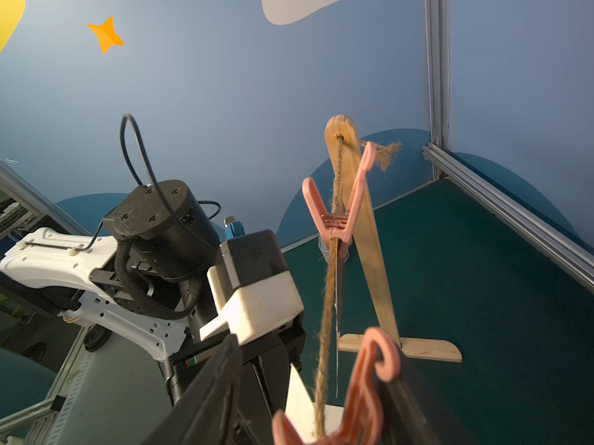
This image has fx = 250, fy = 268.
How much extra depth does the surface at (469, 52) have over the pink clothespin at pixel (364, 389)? The surface at (469, 52) sits deeper in the scene than the pink clothespin at pixel (364, 389), by 41.0 centimetres.
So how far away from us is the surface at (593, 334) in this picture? The scene depth at the surface at (593, 334) is 40.9 centimetres.
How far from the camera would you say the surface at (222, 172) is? The surface at (222, 172) lies at roughly 64.4 centimetres from the camera.
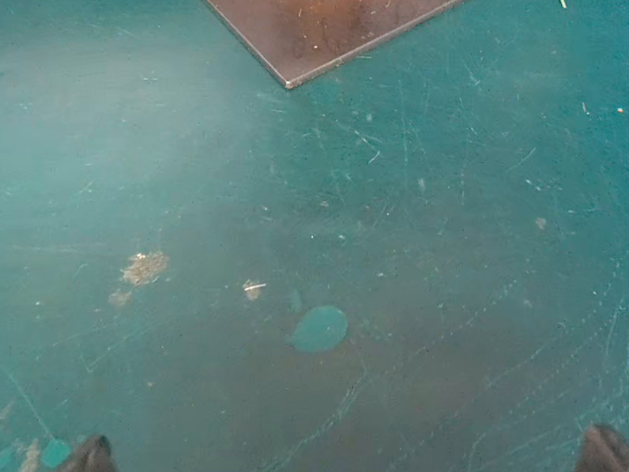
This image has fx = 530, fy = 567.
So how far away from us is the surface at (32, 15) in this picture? The scene depth at the surface at (32, 15) is 29.5 centimetres.
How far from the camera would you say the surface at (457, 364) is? The surface at (457, 364) lies at roughly 19.0 centimetres from the camera.
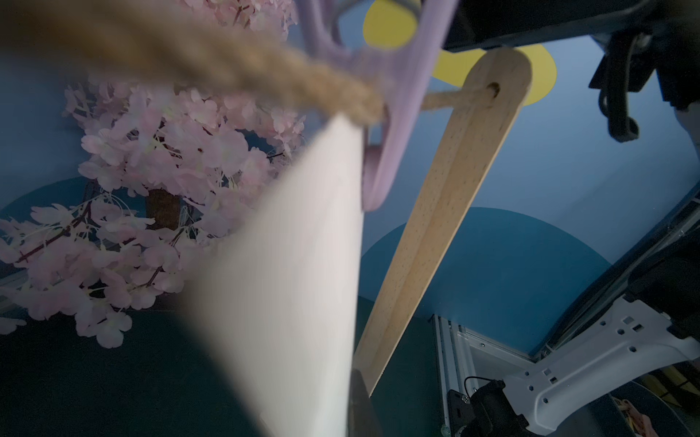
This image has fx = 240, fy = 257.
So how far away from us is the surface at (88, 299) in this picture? The scene depth at the surface at (88, 299) is 21.9 centimetres.
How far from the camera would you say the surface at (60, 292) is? The surface at (60, 292) lies at roughly 21.3 centimetres from the camera.
